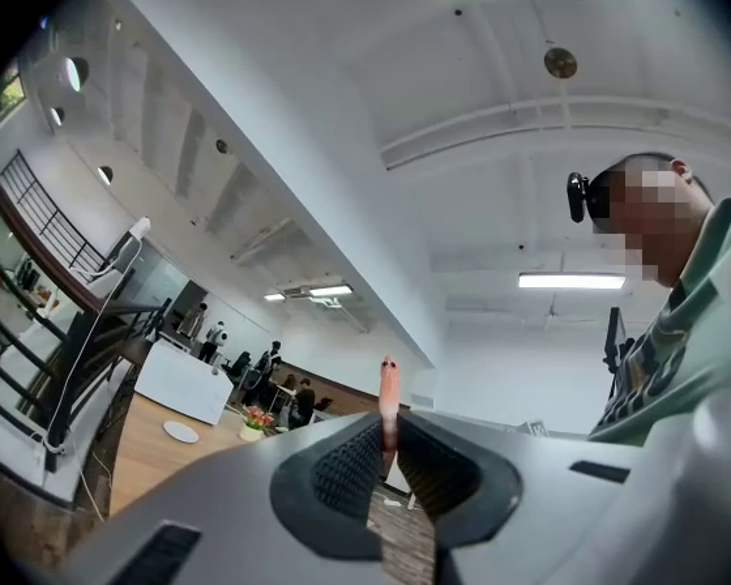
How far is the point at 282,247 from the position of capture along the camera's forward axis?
4294mm

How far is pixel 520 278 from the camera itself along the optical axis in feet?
5.678

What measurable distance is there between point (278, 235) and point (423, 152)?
3130 millimetres

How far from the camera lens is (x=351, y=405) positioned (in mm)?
3705

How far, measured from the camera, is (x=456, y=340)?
10.509ft

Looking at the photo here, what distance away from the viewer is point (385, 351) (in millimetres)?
3990

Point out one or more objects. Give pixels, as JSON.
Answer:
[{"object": "shrimp", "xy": [388, 393]}]

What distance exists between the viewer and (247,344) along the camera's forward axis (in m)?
5.782

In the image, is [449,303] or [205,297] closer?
[449,303]

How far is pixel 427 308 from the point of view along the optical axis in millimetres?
2727

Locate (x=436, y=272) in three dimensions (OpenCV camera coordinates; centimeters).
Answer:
(102.6, -30.5, 276.0)

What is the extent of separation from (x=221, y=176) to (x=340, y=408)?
5343 millimetres

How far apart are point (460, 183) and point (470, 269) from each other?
112.8cm

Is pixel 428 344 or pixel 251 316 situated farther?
pixel 251 316

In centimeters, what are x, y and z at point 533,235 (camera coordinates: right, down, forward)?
(198.1, -73.4, 188.1)

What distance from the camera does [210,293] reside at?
5270mm

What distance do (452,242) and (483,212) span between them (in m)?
0.602

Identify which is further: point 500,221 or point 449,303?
point 449,303
